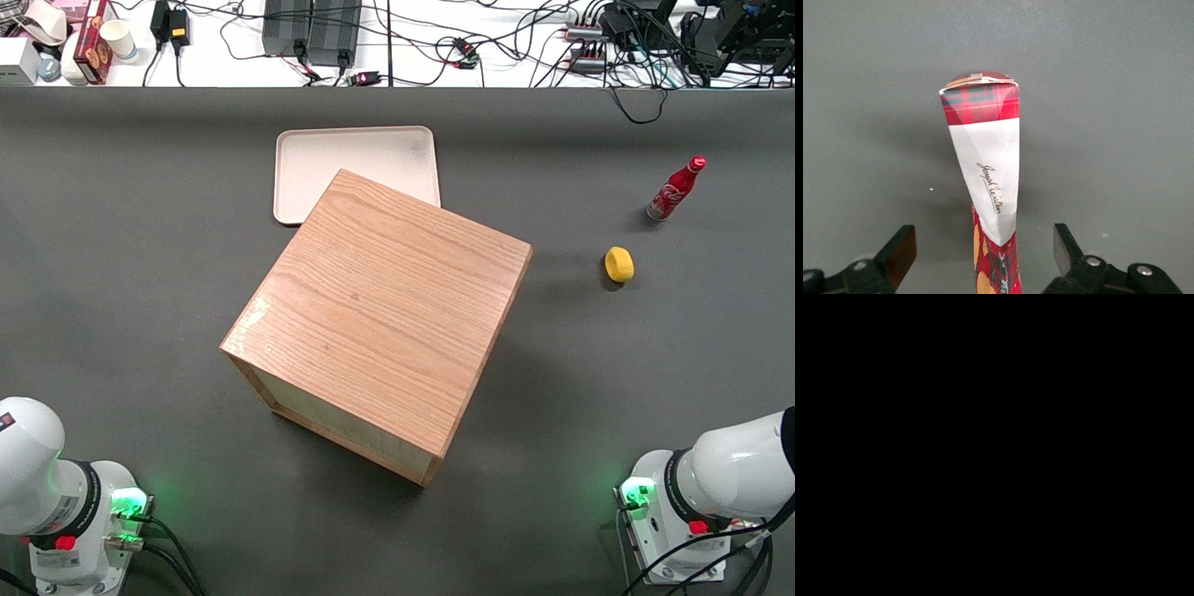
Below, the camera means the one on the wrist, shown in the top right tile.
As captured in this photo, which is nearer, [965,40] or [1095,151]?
[965,40]

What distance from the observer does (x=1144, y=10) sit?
208mm

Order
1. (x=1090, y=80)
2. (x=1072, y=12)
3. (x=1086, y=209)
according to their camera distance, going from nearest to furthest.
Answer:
1. (x=1072, y=12)
2. (x=1090, y=80)
3. (x=1086, y=209)

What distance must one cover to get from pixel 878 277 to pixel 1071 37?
0.729ft

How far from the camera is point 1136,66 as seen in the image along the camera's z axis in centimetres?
22.3

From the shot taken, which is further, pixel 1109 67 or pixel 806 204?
pixel 806 204

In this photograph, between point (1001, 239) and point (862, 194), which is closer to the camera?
point (1001, 239)

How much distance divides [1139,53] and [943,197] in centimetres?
24.1

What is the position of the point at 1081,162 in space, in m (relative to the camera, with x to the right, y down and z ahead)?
(0.087, 0.013, 0.253)

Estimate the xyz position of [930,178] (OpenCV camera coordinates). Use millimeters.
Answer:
(-74, 30, 251)

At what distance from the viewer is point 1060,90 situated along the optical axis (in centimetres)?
22.7

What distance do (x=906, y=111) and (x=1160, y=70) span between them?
24.6cm

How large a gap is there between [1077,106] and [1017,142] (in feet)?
0.400

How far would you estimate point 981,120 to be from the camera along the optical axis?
127 millimetres

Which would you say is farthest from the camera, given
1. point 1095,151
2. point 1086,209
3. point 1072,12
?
point 1086,209

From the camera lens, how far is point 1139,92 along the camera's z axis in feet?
0.759

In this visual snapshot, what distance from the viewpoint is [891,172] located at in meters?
0.246

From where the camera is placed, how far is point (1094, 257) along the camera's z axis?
0.343 feet

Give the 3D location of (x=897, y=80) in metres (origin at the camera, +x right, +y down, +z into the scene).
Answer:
(-0.094, -0.063, 0.216)

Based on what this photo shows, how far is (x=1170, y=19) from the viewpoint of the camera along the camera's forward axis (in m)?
0.211

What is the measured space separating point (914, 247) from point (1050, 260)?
205mm

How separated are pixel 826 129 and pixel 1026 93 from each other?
0.196m

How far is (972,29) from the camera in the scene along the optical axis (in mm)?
206
